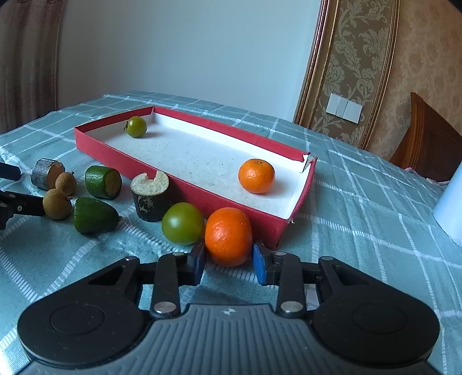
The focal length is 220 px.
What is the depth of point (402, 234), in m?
0.244
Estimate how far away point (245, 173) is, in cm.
24.7
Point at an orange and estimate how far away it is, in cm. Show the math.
Pixel: (256, 175)
Opposite edges: (239, 169), (273, 182)
Apparent size = sqrt((273 - 239)^2 + (182 - 169)^2) = 36 px
Physical size: about 4.2 cm
Distance = focal length * physical size / apparent size = 220 * 4.2 / 36 = 25.7 cm
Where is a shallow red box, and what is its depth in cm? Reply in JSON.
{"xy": [185, 185], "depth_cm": 18.8}
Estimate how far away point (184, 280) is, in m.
0.093
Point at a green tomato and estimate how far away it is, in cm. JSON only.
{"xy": [136, 126], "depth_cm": 31.4}
